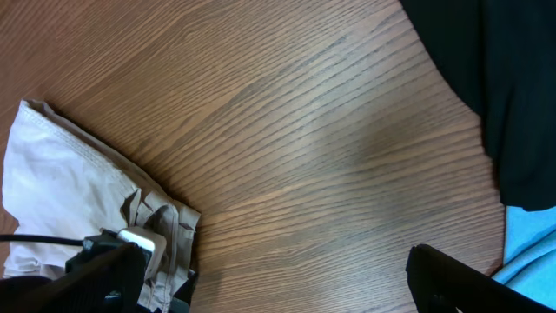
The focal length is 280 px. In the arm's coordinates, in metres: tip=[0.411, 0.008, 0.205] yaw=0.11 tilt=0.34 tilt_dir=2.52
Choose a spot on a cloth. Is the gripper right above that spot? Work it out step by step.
Cloth: at (78, 191)
Where the gripper would land: (328, 149)
Offset right in the picture ≈ -0.290 m
Offset up in the picture ≈ -0.058 m
Picture right, in the arm's axes = (cos(yaw), sin(yaw)) = (cos(0.11), sin(0.11)) = (0.994, 0.110)
Picture up, in the arm's axes = (-sin(yaw), cos(yaw)) = (-0.110, 0.994)
Move = offset right · picture right + offset up · picture up = -0.290 · (0.994, 0.110) + (-0.058) · (-0.110, 0.994) = (-0.282, -0.090) m
Goal = tip + move = (0.411, 0.008) + (-0.282, -0.090) = (0.129, -0.082) m
Length of the move = √((-0.282)² + (-0.090)²) = 0.296 m
Lined up (within 0.02 m)? 0.296 ≥ 0.02, so no
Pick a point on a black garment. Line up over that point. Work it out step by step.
Black garment: at (489, 37)
Where the gripper would land: (328, 149)
Offset right in the picture ≈ 0.124 m
Offset up in the picture ≈ 0.102 m
Picture right, in the arm's axes = (cos(yaw), sin(yaw)) = (cos(0.11), sin(0.11)) = (0.994, 0.110)
Picture up, in the arm's axes = (-sin(yaw), cos(yaw)) = (-0.110, 0.994)
Move = offset right · picture right + offset up · picture up = 0.124 · (0.994, 0.110) + 0.102 · (-0.110, 0.994) = (0.112, 0.115) m
Goal = tip + move = (0.411, 0.008) + (0.112, 0.115) = (0.523, 0.123) m
Length of the move = √(0.112² + 0.115²) = 0.161 m
Already lined up (within 0.02 m)? 0.161 ≥ 0.02, so no
